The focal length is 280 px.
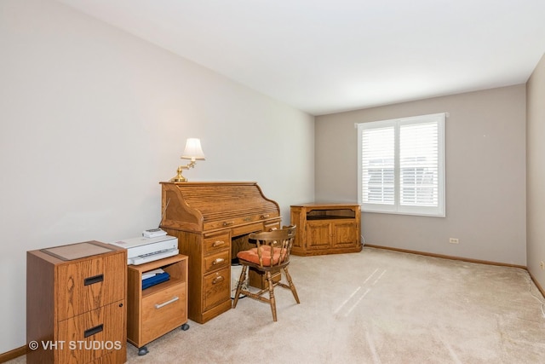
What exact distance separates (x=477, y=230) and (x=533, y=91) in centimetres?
209

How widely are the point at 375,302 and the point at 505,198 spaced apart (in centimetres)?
289

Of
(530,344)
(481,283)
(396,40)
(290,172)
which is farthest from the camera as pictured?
(290,172)

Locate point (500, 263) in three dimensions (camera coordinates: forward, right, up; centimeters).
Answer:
(421, 343, -123)

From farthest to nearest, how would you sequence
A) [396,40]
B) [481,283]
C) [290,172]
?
[290,172] → [481,283] → [396,40]

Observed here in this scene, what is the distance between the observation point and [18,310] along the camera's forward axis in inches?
81.4

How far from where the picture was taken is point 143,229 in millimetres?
2824

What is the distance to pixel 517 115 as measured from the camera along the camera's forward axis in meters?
4.10

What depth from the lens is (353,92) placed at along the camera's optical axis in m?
4.43

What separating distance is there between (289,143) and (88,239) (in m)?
3.61

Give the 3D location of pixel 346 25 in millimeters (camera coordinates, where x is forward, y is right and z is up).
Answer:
(2533, 667, 1419)

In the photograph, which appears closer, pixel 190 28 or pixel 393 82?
pixel 190 28

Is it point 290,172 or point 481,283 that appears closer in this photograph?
point 481,283

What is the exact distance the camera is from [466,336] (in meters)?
2.31

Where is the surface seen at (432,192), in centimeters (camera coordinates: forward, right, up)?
(474, 271, -17)

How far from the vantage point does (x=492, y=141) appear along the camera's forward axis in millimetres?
4258

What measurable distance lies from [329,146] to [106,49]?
428cm

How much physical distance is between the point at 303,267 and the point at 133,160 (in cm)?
275

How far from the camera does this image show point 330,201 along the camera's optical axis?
5828mm

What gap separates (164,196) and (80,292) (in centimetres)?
123

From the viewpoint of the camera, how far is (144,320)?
6.93 ft

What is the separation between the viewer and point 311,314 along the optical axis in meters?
2.68
